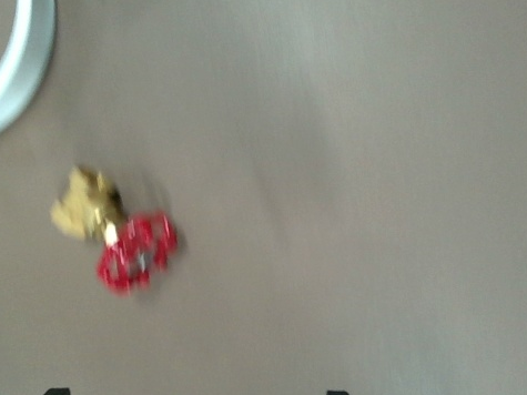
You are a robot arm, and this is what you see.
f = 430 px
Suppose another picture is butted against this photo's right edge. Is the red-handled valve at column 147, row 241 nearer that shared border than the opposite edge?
No.
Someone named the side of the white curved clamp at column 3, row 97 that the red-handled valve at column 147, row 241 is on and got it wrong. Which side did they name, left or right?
Left.
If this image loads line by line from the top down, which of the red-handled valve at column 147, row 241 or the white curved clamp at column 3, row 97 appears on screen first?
The white curved clamp.
